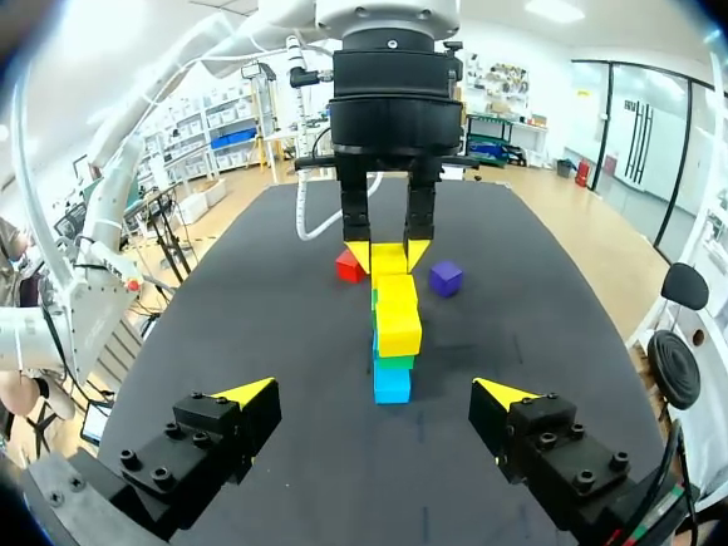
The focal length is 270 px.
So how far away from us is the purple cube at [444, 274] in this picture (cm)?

32

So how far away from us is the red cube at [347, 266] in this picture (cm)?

34

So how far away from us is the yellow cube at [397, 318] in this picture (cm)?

19

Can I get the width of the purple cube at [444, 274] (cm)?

4

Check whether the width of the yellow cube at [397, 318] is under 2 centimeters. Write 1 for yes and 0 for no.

0

